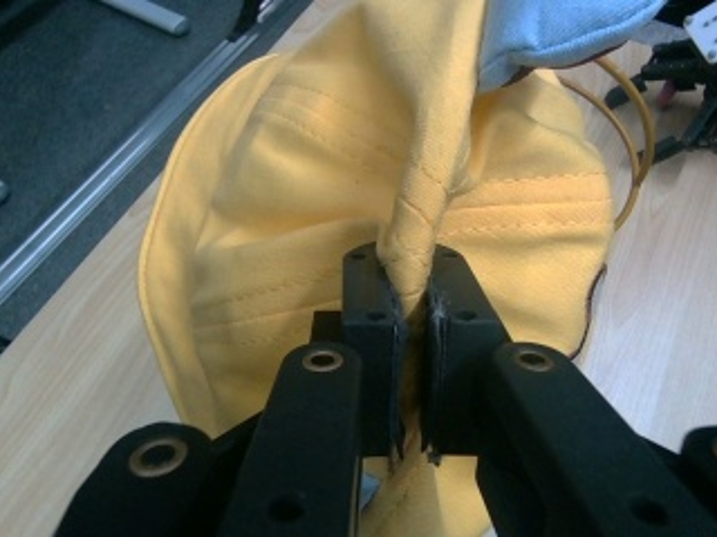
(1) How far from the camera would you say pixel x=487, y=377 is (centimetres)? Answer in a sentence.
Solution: From the lens, pixel x=487, y=377 is about 7.4 cm away.
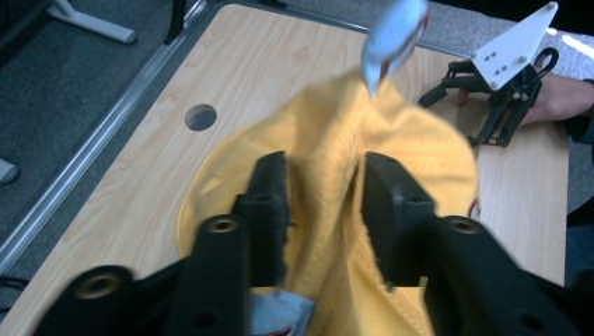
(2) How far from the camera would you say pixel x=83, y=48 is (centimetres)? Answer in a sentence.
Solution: From the lens, pixel x=83, y=48 is about 138.7 cm away.
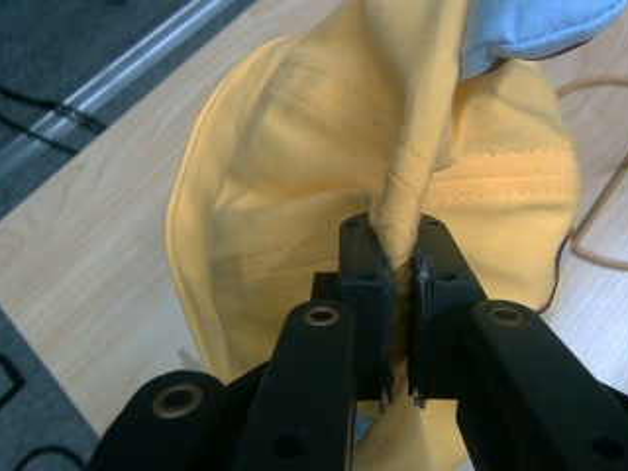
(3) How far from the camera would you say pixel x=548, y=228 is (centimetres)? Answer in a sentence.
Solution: From the lens, pixel x=548, y=228 is about 12.9 cm away.
